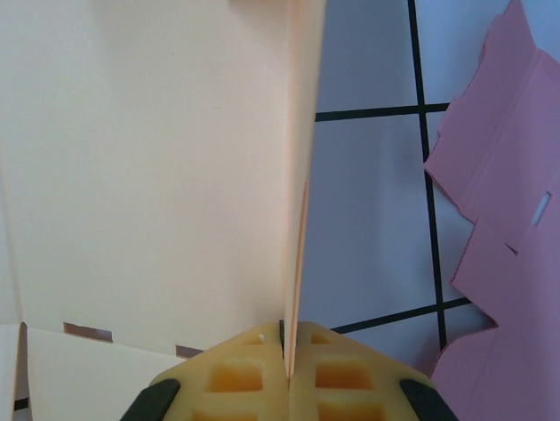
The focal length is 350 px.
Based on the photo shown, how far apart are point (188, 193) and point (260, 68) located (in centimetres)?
5.1

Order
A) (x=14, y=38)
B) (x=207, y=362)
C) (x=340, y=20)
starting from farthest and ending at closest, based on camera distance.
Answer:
(x=340, y=20)
(x=14, y=38)
(x=207, y=362)

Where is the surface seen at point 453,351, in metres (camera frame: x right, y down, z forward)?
(0.086, 0.070, 0.172)

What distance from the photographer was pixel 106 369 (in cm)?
13.2

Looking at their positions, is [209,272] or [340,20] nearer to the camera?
[209,272]

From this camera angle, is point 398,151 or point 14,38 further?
point 398,151

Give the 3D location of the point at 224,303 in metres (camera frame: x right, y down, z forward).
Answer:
(-0.020, 0.034, 0.128)

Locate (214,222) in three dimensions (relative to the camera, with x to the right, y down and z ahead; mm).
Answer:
(-24, 4, 128)

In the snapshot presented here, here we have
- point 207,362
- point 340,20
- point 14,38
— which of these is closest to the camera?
point 207,362

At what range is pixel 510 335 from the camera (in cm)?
18.3

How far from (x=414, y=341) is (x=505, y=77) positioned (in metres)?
0.143

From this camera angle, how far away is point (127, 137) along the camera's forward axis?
126mm

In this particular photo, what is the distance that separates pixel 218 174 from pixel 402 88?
102 mm

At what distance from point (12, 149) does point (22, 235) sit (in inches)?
1.22

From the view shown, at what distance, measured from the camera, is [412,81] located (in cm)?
17.0

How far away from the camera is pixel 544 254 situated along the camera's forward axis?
0.621ft

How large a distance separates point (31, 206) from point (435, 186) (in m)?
0.174

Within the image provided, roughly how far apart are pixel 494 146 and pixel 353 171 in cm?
8.0

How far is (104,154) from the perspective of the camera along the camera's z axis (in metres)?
0.126

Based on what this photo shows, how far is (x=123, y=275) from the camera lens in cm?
12.8

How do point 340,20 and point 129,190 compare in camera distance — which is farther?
point 340,20

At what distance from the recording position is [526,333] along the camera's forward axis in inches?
7.32

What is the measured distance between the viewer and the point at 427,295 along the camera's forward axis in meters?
0.176
